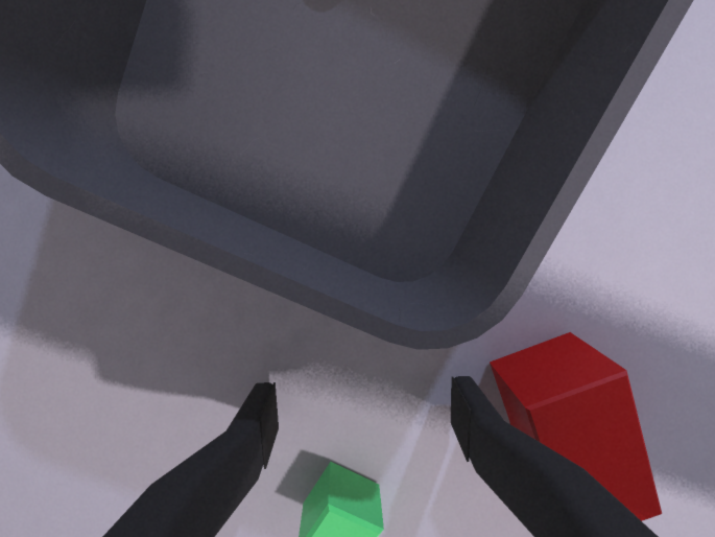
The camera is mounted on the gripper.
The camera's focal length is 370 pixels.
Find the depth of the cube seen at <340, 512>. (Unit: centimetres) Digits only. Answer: 14
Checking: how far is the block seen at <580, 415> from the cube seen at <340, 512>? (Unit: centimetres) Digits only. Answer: 9
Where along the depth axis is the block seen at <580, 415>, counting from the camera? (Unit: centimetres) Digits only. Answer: 12
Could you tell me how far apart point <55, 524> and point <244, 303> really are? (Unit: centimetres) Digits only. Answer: 13
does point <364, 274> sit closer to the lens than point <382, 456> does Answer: yep
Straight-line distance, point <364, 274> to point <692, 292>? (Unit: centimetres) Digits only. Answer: 13
